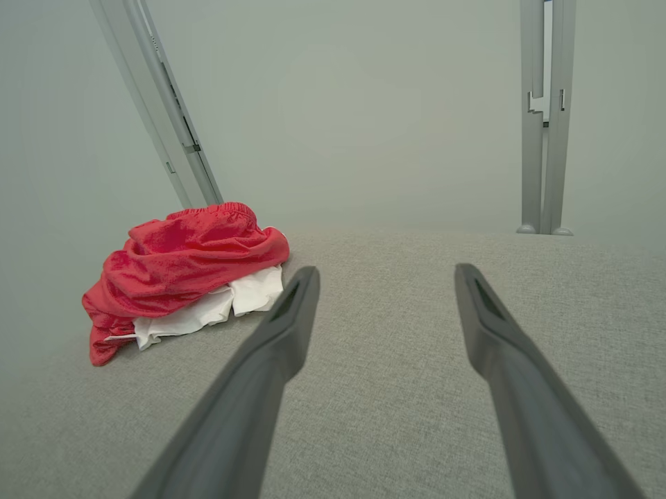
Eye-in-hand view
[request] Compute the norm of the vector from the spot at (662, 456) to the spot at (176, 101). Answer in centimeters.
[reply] 131.2
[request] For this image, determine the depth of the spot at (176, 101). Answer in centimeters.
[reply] 113.1
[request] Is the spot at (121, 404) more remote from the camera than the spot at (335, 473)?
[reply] yep
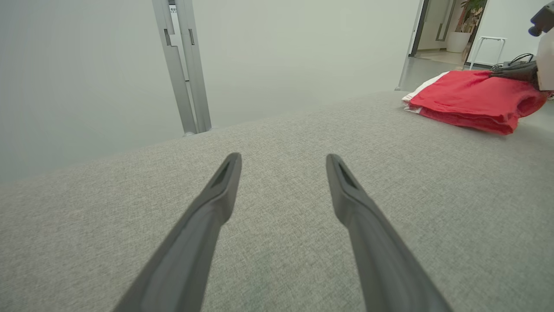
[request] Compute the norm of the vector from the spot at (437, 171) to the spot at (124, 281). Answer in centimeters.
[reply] 28.6
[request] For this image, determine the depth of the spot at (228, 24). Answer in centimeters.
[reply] 53.6
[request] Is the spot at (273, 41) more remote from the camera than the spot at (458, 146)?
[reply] yep
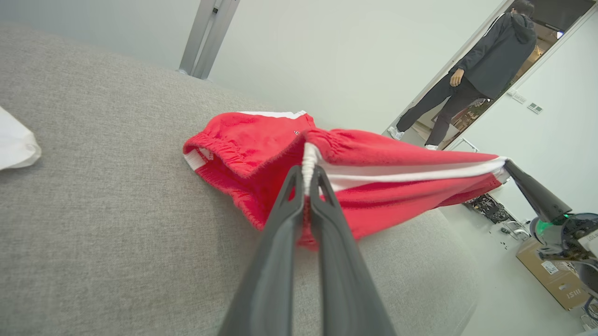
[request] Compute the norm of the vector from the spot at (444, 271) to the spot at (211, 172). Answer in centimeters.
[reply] 40.2
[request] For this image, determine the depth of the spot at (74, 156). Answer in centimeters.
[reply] 16.4
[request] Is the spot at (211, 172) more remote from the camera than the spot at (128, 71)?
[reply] nope
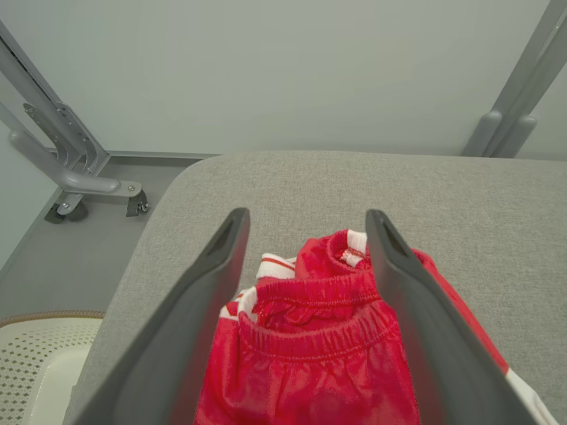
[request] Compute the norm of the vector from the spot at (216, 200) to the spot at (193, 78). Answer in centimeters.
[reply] 38.1
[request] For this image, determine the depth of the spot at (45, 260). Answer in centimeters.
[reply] 72.3
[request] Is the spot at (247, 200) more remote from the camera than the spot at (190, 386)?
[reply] yep
